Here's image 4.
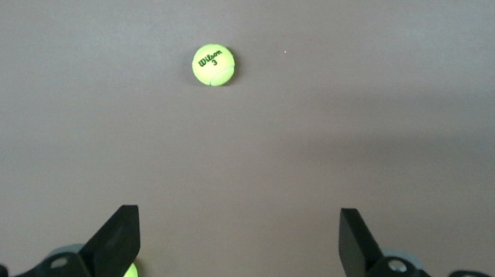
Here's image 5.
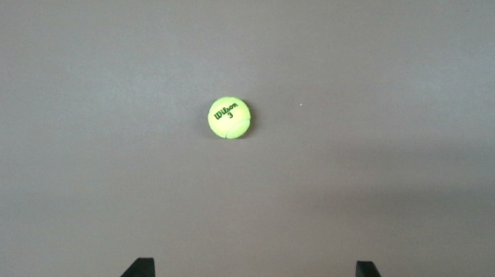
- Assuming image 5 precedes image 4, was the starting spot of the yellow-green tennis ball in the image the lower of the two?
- Yes
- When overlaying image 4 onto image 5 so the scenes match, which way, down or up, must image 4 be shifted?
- Down
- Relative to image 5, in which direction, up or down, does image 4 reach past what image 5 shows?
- Down
